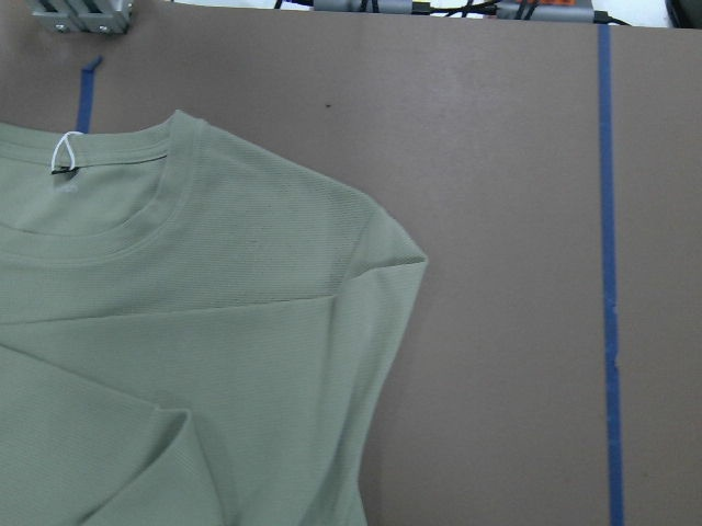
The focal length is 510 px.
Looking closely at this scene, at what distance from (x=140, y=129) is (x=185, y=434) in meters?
0.227

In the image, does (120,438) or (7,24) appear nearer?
(120,438)

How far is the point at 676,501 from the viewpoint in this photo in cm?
35.6

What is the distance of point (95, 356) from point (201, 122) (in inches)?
7.41

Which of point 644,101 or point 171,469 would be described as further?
point 644,101

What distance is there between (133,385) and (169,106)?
0.686ft

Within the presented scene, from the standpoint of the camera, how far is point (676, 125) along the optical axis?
394 millimetres

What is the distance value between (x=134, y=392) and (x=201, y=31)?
27.8 cm

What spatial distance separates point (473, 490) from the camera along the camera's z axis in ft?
1.162

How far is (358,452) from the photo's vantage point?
34.6 cm

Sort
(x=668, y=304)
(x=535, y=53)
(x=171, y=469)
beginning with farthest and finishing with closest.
(x=535, y=53) → (x=668, y=304) → (x=171, y=469)

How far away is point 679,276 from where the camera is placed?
14.88 inches

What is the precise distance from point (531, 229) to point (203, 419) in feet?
0.901

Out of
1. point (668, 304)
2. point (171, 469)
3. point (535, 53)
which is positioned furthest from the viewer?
point (535, 53)

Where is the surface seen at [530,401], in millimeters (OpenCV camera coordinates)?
(127, 101, 363)

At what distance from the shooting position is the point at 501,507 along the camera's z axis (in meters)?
0.353

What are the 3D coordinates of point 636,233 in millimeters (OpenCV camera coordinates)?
(214, -21, 382)

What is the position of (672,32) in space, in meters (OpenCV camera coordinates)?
(0.257, -0.184, 0.404)

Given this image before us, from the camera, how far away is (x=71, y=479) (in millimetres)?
343

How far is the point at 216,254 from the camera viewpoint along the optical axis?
0.374m

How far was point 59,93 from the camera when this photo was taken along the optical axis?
1.274 ft

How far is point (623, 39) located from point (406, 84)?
0.179 m

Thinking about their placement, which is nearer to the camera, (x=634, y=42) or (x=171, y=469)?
(x=171, y=469)
